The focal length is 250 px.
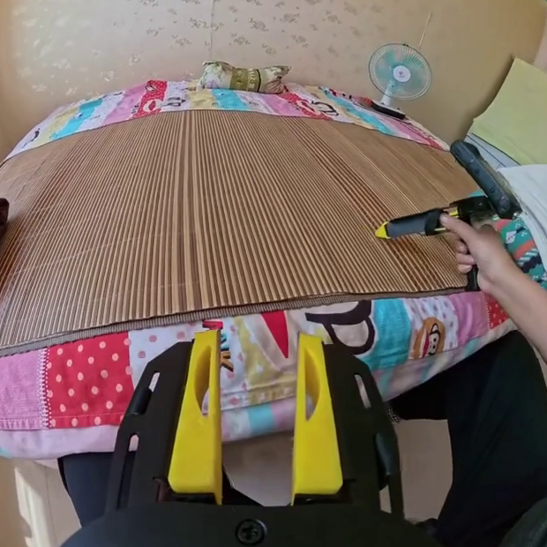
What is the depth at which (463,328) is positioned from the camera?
40.1cm

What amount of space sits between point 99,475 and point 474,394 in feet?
2.309

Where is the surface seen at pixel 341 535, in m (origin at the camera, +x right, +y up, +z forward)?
(0.017, -0.055, 0.032)

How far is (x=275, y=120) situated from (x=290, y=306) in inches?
35.87

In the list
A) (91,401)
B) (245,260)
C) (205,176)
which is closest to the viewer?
(91,401)

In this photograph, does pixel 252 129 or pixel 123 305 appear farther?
pixel 252 129

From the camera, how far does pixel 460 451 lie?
1.148 ft

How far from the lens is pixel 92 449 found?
0.638 feet

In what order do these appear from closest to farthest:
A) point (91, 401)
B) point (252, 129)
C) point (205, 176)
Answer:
point (91, 401) < point (205, 176) < point (252, 129)

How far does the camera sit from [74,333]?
270 mm

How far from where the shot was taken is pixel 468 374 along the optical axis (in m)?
0.445

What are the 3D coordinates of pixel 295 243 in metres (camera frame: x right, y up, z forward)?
(0.039, 0.052, 0.435)

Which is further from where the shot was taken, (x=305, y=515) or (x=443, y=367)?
(x=443, y=367)

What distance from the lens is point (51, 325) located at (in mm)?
272

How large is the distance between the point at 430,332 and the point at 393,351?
0.091 meters

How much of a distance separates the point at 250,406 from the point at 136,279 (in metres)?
0.248

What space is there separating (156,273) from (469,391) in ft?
2.213

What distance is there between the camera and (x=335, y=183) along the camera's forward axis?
2.082 ft

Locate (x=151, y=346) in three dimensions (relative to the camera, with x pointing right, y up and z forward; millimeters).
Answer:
(-152, -84, 276)

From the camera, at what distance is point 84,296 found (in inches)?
12.21

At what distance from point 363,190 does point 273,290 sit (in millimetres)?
449

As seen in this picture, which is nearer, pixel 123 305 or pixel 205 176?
pixel 123 305

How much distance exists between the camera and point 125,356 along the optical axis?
0.262 m
